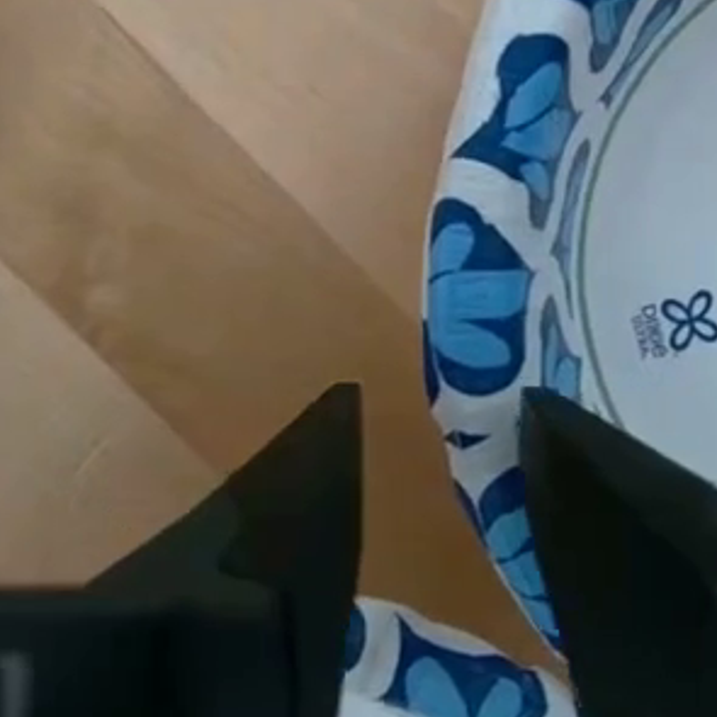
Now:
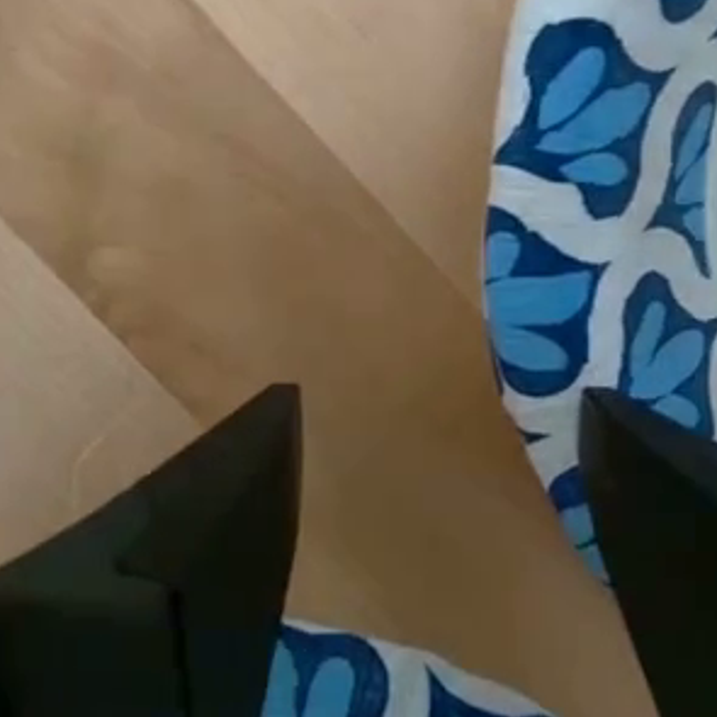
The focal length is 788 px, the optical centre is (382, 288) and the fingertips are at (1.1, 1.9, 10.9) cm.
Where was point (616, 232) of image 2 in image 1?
[539, 245]
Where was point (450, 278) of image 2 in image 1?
[388, 293]
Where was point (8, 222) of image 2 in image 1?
[9, 264]
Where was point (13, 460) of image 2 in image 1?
[16, 473]
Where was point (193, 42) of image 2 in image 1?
[169, 109]
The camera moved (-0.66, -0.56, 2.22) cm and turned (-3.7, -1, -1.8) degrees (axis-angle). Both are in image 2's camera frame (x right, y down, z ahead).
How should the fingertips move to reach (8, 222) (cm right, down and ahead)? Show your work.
Same point in image 1: (9, 264)
Lens distortion: small
With the camera's turn undone = (9, 264) rotated by (3.7, 1, 1.8) degrees = (26, 202)
Disparity in y = 202 − 222 = -20 px
Pixels from centre = 202 − 288 = -86 px
Depth = (focal length × move down − pixels from centre × move ahead) / disparity = (788 × (-0.56) − (-86) × 2.22) / (-20) = (-441.28 − (-190.92)) / (-20) = -250.36 / (-20) = 12.5 cm
Right of the camera = (x − centre x) × depth / focal length = (8 − 382) × 12.5 / 788 = -5.9 cm
Down from the camera = (y − centre y) × depth / focal length = (222 − 288) × 12.5 / 788 = -1.0 cm
From the fingertips = (right, down, depth) − fingertips = (-5.9, -1.0, 12.5) − (1.1, 1.9, 10.9) = (-7.0, -2.9, 1.6) cm
Would closing now pinch that exact spot? no
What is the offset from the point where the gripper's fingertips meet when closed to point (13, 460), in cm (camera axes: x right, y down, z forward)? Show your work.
Same point in image 1: (16, 473)
Lens distortion: small
With the camera's turn undone = (16, 473) rotated by (3.7, 1, 1.8) degrees = (32, 408)
Disparity in y = 408 − 460 = -52 px
Pixels from centre = 408 − 288 = 120 px
Depth = (focal length × move down − pixels from centre × move ahead) / disparity = (788 × (-0.56) − 120 × 2.22) / (-52) = (-441.28 − 266.4) / (-52) = -707.68 / (-52) = 13.6 cm
Right of the camera = (x − centre x) × depth / focal length = (13 − 382) × 13.6 / 788 = -6.4 cm
Down from the camera = (y − centre y) × depth / focal length = (460 − 288) × 13.6 / 788 = 3.0 cm
From the fingertips = (right, down, depth) − fingertips = (-6.4, 3.0, 13.6) − (1.1, 1.9, 10.9) = (-7.5, 1.1, 2.7) cm
Would closing now pinch that exact spot? no
